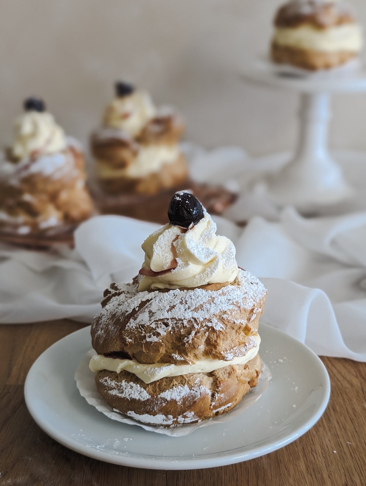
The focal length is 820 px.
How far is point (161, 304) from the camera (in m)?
0.438
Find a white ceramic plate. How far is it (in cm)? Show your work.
Location: (194, 448)
Edge pixels: (31, 414), (325, 404)
Apparent span = √((325 - 31)² + (414 - 404)²) = 294 px
Physical span ≈ 15.4 cm
Depth = focal length · physical span / apparent span = 820 · 15.4 / 294 = 43.0 cm
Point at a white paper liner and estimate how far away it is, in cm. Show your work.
Location: (174, 429)
Edge pixels: (80, 393), (252, 403)
Apparent span = √((252 - 80)² + (403 - 393)²) = 172 px
Physical span ≈ 9.4 cm
Depth = focal length · physical span / apparent span = 820 · 9.4 / 172 = 44.8 cm
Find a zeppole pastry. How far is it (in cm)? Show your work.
Location: (180, 325)
Edge pixels: (155, 423), (204, 209)
Apparent span = √((204 - 155)² + (423 - 209)²) = 220 px
Physical span ≈ 11.7 cm
Depth = focal length · physical span / apparent span = 820 · 11.7 / 220 = 43.6 cm
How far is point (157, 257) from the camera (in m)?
0.445
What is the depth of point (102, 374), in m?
0.447
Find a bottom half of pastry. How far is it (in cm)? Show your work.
Location: (178, 393)
Edge pixels: (104, 399), (255, 384)
Apparent span = √((255 - 104)² + (399 - 384)²) = 152 px
Physical span ≈ 8.0 cm
Depth = focal length · physical span / apparent span = 820 · 8.0 / 152 = 43.2 cm
